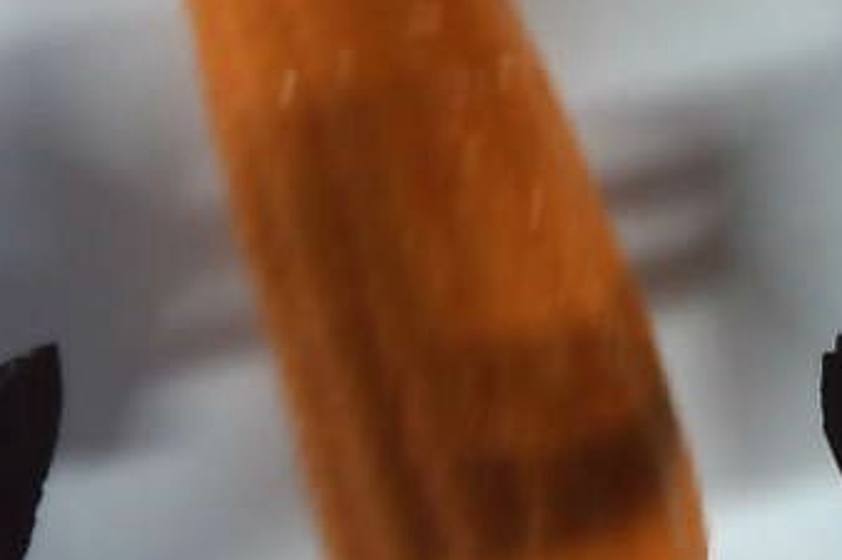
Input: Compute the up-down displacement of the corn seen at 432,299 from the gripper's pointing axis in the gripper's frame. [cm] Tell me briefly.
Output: Should be 1.1 centimetres up.
